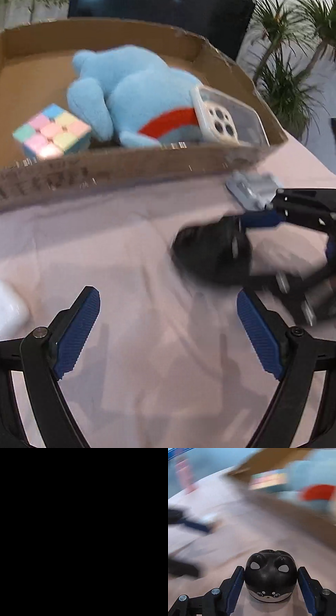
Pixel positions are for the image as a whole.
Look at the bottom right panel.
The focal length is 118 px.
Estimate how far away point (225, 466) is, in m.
1.191
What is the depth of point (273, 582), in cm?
9.8
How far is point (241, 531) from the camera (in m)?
0.225
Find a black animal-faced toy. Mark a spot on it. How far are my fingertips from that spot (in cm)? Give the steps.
Where the fingertips would meet: pixel (270, 570), depth ≈ 12.9 cm
Black animal-faced toy: pixel (270, 580), depth ≈ 9.8 cm
Forward = object depth - fingertip depth = 9.8 - 12.9 = -3.1 cm
Right of the fingertips ≈ 0.0 cm
Down from the fingertips ≈ 0.1 cm
Total distance = sqrt(forward^2 + right^2 + down^2) = sqrt((-3.1)^2 + 0.0^2 + 0.1^2) = 3.1 cm
